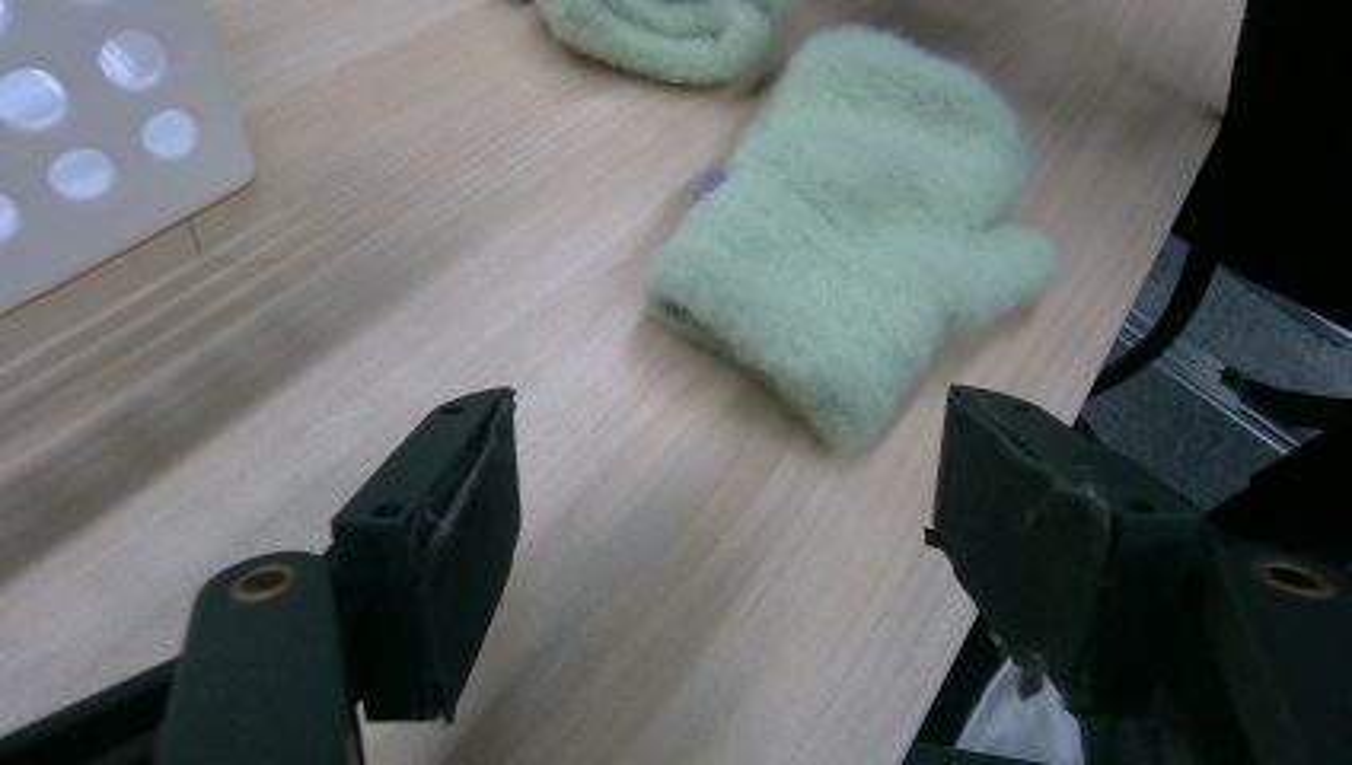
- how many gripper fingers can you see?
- there are two gripper fingers.
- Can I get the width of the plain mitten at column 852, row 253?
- About 0.070 m.
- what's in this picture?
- a fuzzy light green mitten lies between two dark gripper fingers, with another fuzzy green item and a white piece with round holes near the top.
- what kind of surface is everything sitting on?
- a light wood-grain tabletop
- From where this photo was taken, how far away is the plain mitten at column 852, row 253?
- Roughly 0.152 m from the viewpoint.
